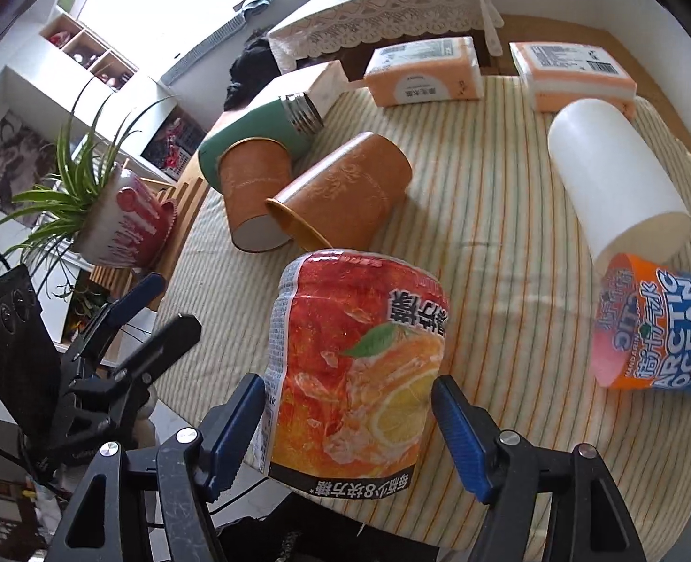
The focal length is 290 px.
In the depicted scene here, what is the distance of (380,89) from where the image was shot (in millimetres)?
242

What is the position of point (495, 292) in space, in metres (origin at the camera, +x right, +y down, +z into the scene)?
(0.091, 0.006, 0.159)

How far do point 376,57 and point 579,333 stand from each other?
1.021ft

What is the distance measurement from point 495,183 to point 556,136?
6.3cm

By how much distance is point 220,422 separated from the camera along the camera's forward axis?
0.080m

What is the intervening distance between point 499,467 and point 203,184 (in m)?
0.509

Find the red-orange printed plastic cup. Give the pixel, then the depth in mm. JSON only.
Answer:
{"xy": [354, 366], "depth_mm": 98}

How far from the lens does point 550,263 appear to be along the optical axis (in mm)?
149

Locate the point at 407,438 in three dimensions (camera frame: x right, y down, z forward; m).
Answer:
(0.025, 0.061, 0.100)

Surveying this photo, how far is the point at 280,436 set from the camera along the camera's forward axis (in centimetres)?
9.7

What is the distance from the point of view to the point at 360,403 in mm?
96

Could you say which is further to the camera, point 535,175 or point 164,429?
point 164,429

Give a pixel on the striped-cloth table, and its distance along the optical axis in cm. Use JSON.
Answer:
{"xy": [509, 268], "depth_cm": 16.0}

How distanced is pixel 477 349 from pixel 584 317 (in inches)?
2.84

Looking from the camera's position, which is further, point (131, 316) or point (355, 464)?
point (131, 316)

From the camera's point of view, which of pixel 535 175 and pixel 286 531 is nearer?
pixel 535 175

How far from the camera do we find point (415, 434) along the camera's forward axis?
0.336 feet

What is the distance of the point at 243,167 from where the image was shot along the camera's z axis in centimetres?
21.7

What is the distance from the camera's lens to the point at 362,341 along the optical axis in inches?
3.93
